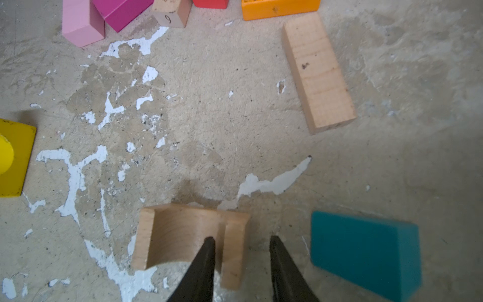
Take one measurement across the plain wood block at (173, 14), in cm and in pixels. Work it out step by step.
True size: about 3.0 cm
Edge pixels: (152, 14), (189, 14)
Size in the image = 189 - 152 = 37 px
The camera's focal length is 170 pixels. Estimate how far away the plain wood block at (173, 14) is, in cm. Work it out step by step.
Depth = focal length * true size / size in the image = 170 * 3.0 / 37 = 13.8 cm
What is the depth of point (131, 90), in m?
0.145
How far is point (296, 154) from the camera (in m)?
0.115
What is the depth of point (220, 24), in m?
0.143
